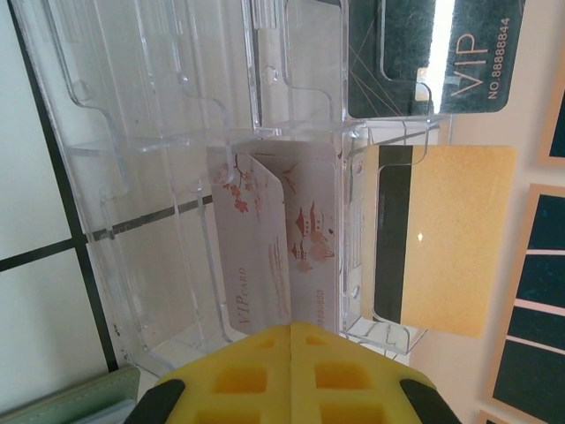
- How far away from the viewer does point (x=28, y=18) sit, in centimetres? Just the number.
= 10.5
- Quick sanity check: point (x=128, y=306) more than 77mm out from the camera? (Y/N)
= Y.
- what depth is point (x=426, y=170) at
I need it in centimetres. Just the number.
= 13.5
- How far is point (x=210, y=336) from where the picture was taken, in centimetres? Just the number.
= 19.2
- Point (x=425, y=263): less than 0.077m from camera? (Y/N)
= N.
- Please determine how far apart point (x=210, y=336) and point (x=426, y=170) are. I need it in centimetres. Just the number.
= 14.0
